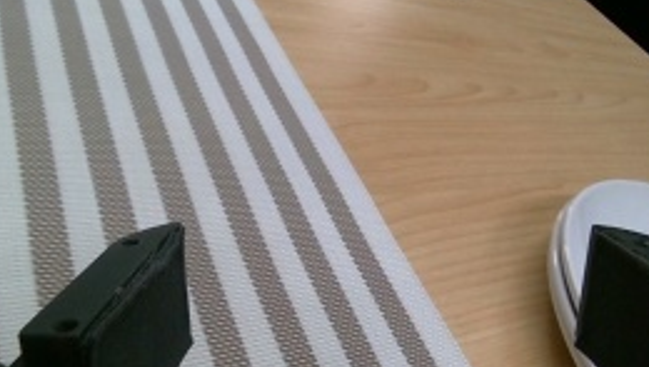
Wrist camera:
Estimate the camera's range to pixel (308, 121). approx. 0.275 meters
Tell me which of pixel (253, 360) and pixel (610, 243) is more distant from the lens. pixel (253, 360)
Less than 0.6 meters between the lens and pixel (136, 31)? True or false? true
